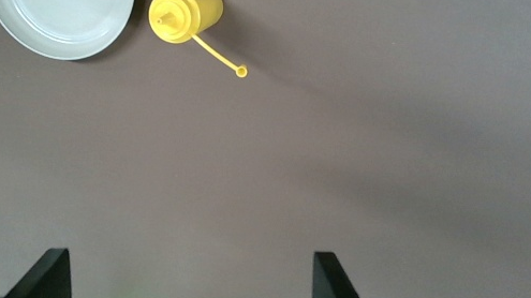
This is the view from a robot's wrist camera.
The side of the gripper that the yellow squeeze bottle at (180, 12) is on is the left.
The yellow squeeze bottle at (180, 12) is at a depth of 0.36 meters.
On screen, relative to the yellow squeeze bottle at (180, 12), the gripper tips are lower.
